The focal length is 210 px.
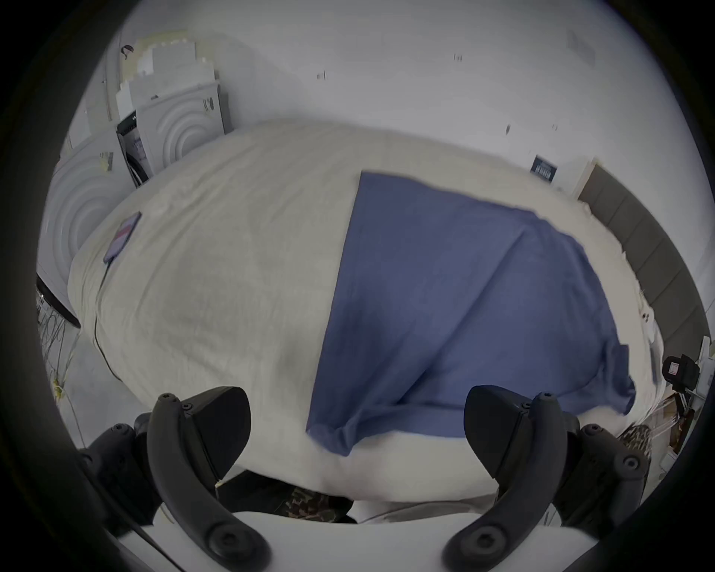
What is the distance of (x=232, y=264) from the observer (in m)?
0.255

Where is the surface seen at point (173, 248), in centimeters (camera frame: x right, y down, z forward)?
(-31.5, -6.5, 26.6)

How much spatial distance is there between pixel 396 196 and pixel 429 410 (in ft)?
1.150

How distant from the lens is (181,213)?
0.318 metres

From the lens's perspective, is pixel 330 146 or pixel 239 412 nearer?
pixel 239 412

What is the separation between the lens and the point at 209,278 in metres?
0.239

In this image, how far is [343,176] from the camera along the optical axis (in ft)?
1.337

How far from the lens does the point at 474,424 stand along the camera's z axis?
0.073 meters

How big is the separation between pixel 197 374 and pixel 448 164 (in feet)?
2.469

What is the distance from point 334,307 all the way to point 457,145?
3.393 ft

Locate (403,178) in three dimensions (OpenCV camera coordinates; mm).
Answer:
(100, -241, 424)

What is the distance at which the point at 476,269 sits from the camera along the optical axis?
284 millimetres

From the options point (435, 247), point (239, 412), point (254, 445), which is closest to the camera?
point (239, 412)

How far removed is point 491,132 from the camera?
2.438 ft

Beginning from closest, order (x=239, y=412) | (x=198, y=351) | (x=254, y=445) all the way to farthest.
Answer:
1. (x=239, y=412)
2. (x=254, y=445)
3. (x=198, y=351)

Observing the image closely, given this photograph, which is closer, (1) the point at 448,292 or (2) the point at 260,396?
(2) the point at 260,396

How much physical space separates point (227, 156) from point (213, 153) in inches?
5.05

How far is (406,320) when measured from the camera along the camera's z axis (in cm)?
22.6

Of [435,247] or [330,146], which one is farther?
[330,146]

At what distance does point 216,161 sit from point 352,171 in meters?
0.445

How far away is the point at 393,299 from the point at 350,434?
0.150 meters

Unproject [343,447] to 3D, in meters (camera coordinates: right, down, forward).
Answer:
(-0.012, 0.131, 0.140)

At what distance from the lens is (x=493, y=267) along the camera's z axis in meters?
0.291
